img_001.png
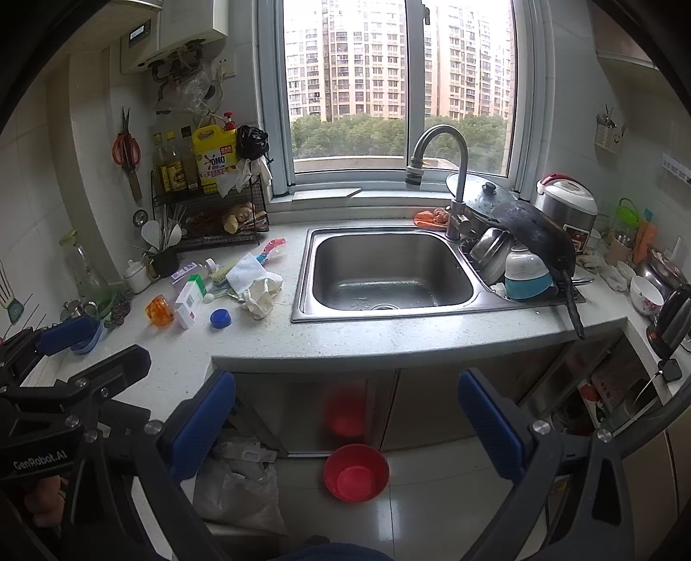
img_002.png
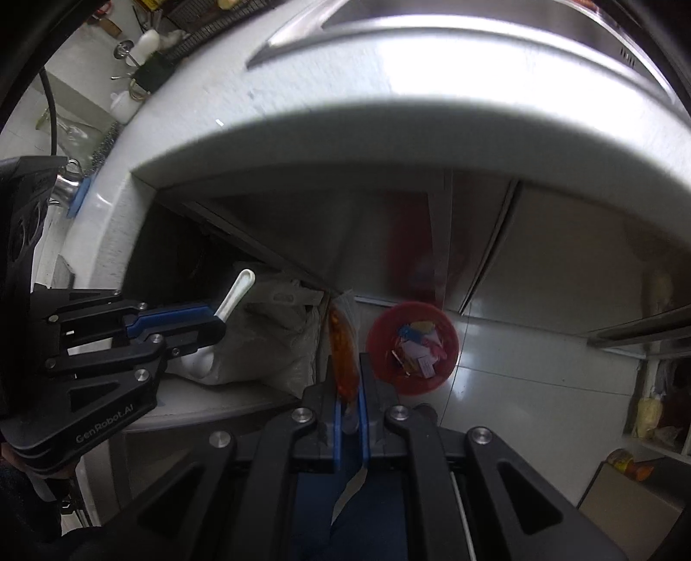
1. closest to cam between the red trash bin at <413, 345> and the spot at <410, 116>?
the spot at <410, 116>
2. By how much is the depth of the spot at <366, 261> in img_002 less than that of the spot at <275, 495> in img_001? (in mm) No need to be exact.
298 millimeters
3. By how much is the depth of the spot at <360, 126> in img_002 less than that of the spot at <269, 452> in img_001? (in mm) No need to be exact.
666 millimeters
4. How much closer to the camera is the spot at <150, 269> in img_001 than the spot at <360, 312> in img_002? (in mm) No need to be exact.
223 millimeters
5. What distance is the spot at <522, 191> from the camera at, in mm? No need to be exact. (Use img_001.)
802 millimeters
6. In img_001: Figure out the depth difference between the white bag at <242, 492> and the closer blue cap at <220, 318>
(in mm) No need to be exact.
144 millimeters
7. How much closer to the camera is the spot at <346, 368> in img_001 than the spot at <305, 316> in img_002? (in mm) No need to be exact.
309 millimeters
